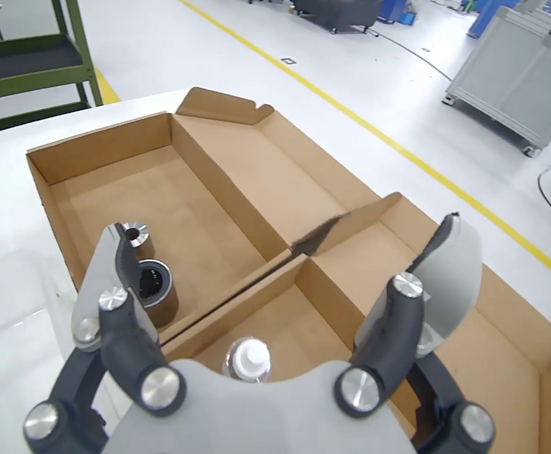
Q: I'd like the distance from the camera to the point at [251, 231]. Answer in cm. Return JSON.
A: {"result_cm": 37.7}
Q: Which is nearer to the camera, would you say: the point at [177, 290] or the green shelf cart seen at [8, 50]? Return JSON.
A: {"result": "point at [177, 290]"}
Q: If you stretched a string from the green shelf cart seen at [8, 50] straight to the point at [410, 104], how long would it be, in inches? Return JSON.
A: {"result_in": 97.5}
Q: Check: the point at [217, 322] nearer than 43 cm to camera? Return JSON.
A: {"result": true}
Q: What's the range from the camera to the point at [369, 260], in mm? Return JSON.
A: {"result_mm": 364}
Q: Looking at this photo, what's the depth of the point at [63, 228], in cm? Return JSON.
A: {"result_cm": 32.8}
